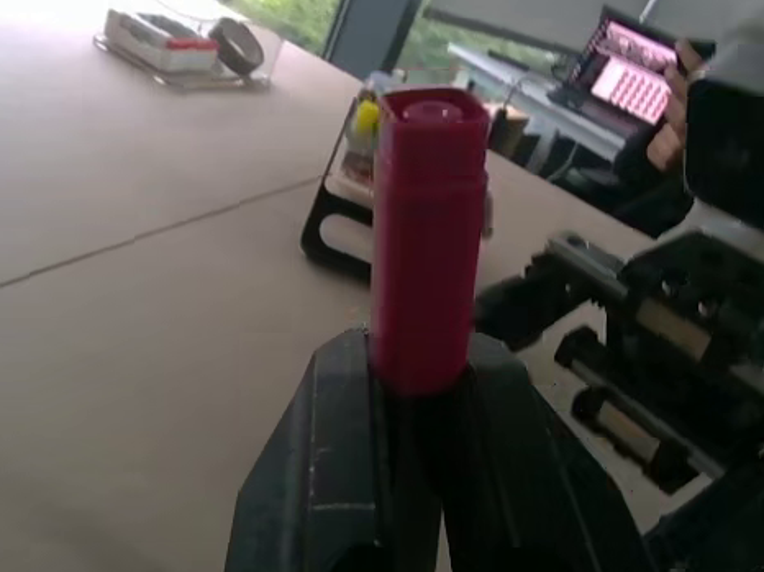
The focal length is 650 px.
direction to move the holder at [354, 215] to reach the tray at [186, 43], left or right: left
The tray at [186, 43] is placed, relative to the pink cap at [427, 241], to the left in this shot.
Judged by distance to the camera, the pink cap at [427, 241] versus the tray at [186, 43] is closer.
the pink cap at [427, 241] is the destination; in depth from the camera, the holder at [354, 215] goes closer
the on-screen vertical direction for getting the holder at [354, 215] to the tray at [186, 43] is up
